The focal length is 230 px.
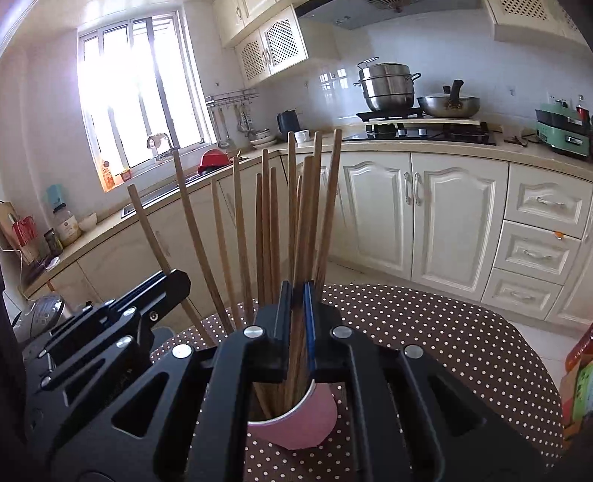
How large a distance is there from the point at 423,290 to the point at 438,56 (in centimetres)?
130.9

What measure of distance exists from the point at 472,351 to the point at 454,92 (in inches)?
33.50

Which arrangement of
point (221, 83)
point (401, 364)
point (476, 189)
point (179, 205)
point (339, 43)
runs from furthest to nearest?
point (221, 83) > point (339, 43) > point (179, 205) > point (476, 189) > point (401, 364)

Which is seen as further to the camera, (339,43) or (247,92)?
(247,92)

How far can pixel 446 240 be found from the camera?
2.752ft

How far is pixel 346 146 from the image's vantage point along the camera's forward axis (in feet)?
3.21

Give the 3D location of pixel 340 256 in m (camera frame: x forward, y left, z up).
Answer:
(1.440, -0.278, -0.097)

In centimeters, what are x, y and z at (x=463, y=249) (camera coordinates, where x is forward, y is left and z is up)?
(78.8, -70.6, -4.7)

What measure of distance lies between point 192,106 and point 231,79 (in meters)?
0.39

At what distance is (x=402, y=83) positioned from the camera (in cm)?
82.2

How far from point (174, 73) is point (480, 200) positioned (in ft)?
6.93

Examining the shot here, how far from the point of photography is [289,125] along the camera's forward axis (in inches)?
60.34

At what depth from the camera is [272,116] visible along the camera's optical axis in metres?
1.82

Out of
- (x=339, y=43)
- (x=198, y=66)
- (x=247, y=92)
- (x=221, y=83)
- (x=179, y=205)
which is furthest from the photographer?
(x=247, y=92)

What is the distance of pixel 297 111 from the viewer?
1.76m

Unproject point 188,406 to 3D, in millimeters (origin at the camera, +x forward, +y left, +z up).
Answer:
(51, 33, -51)

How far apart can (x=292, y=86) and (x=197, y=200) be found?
132.8 centimetres

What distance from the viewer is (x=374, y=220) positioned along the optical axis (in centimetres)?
109.7

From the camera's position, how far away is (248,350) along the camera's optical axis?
7.1 cm

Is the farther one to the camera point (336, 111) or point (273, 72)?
point (336, 111)

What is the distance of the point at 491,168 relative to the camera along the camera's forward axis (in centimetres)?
54.8

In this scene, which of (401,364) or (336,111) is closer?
(401,364)

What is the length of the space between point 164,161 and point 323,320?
1.70 meters
